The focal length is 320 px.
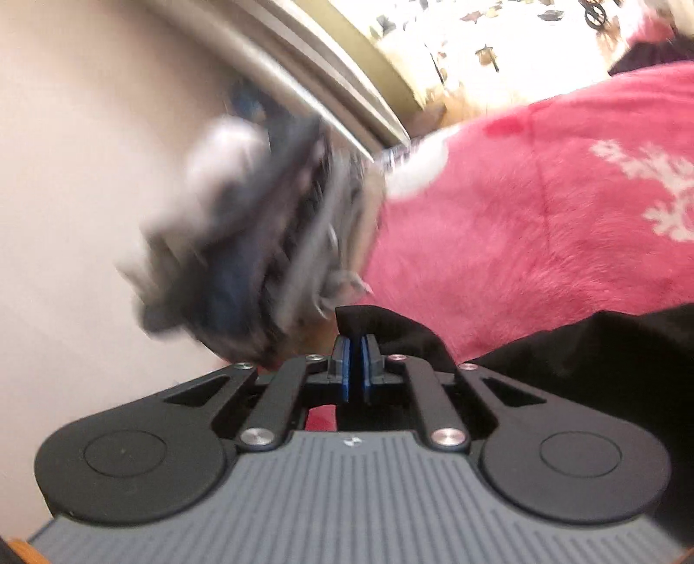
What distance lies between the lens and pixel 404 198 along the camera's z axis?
376 mm

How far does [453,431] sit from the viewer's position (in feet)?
0.20

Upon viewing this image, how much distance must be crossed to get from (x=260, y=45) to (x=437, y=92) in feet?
3.61

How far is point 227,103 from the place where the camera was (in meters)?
1.20

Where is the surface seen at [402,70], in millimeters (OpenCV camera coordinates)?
(268, -1138, 1510)

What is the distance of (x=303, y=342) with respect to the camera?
0.991 ft

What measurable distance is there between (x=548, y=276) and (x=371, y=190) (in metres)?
0.24

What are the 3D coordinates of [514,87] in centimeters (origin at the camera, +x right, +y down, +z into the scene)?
(77.4, -91.2, 122.3)

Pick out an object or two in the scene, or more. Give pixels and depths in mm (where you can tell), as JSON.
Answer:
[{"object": "beige wall", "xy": [87, 173], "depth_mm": 828}, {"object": "black garment", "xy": [564, 347]}]

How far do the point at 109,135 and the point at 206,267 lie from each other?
1.14 m

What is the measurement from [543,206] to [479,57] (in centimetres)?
192.1

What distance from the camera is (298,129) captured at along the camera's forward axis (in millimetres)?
317

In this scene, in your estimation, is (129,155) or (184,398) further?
(129,155)

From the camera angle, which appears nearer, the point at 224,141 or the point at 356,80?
the point at 224,141

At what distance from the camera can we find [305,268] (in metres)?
0.31

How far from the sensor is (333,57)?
1171 mm

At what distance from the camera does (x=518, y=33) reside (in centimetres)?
140.8
